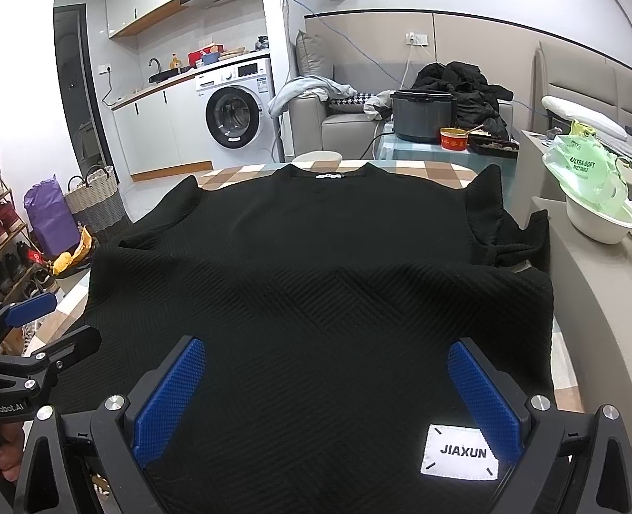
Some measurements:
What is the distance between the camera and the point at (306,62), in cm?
197.3 cm

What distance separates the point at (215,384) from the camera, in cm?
21.4 cm

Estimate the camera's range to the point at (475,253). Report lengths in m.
0.300 m

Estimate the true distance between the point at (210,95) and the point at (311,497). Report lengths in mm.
2576 mm

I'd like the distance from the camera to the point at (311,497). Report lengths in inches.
5.4 in

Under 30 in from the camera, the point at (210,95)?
no

